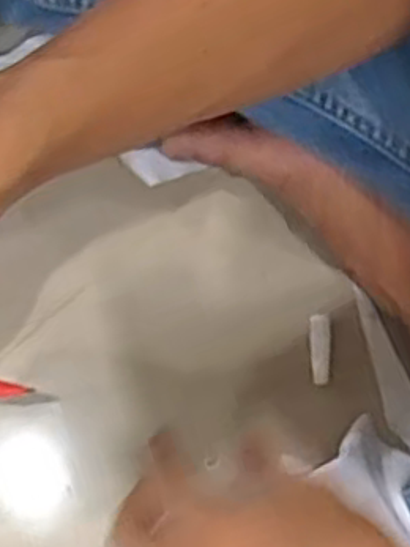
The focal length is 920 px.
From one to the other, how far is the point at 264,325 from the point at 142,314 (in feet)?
0.224

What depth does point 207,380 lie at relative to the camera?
1.680ft

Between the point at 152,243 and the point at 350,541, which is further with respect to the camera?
the point at 152,243

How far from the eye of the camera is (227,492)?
0.487 m

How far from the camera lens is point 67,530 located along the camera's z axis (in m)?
0.482

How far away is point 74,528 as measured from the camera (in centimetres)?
48.3

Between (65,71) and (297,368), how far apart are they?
23.9 centimetres

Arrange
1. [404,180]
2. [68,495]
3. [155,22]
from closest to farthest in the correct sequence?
[155,22] → [404,180] → [68,495]

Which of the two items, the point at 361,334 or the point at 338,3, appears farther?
the point at 361,334

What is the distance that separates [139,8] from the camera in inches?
13.74

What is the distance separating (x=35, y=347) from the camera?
49.9cm

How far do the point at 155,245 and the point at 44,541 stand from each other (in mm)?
171

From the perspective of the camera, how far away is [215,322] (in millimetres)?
519

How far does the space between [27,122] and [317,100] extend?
0.493 ft

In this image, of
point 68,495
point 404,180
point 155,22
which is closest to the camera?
point 155,22

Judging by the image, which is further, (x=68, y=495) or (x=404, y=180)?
(x=68, y=495)

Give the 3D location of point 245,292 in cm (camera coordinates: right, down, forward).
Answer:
(2.2, 1.1, 52.2)

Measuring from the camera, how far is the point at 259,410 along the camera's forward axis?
0.508 metres

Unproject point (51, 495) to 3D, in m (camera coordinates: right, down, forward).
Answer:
(-0.082, 0.118, 0.485)

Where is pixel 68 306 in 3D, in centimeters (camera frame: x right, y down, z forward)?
(-7.6, 1.8, 50.7)

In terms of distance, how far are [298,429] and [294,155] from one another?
0.149 metres

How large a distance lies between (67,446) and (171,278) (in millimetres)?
110

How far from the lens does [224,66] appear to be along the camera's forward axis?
355 millimetres
